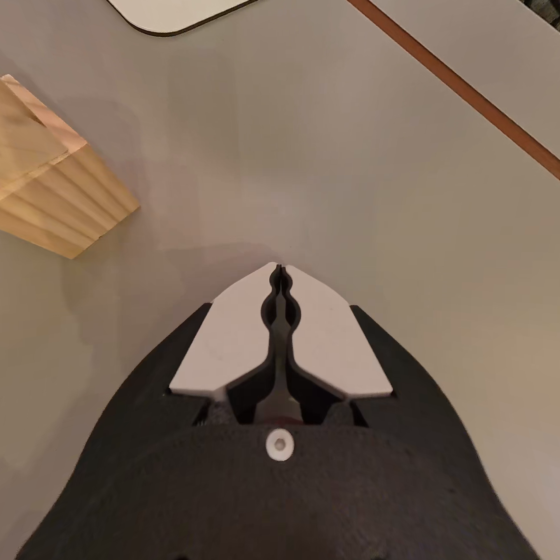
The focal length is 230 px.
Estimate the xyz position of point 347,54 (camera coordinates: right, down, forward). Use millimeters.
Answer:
(60, -199, 207)

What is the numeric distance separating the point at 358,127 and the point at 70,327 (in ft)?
0.789

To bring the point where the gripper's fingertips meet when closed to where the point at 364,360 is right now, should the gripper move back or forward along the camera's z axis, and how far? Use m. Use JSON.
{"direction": "back", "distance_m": 0.072}

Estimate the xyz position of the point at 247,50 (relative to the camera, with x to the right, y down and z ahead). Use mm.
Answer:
(-27, -189, 194)

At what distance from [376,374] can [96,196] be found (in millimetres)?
151

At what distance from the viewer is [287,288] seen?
116mm

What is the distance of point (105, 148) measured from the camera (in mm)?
158

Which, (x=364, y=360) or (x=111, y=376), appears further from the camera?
(x=111, y=376)

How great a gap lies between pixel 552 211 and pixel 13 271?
0.382m

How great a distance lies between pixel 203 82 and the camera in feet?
0.593

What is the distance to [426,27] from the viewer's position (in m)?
0.229

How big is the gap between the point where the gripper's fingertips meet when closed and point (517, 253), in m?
0.184

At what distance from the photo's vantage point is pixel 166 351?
2.96 inches

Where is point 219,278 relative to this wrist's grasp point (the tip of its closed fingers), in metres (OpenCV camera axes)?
(-0.038, 0.007, 0.002)

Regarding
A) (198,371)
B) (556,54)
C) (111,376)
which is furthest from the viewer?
(556,54)

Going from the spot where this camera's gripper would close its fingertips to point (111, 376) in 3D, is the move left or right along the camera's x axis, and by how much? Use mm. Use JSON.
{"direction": "left", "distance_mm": 91}

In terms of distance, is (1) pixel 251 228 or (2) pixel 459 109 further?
(2) pixel 459 109

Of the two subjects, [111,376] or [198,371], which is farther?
[111,376]

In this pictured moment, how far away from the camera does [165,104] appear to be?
0.172 meters

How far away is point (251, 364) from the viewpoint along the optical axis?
71 mm

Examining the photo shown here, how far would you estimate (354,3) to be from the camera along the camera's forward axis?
22.4cm

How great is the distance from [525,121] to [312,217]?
230 millimetres

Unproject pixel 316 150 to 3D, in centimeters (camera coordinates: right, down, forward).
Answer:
(2.7, -9.9, 17.9)

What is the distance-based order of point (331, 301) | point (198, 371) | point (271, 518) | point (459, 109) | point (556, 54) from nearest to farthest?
point (271, 518) → point (198, 371) → point (331, 301) → point (459, 109) → point (556, 54)

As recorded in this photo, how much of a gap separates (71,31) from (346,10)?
23.3 centimetres

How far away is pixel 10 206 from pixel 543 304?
31.3cm

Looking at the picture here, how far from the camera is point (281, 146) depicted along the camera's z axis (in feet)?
0.577
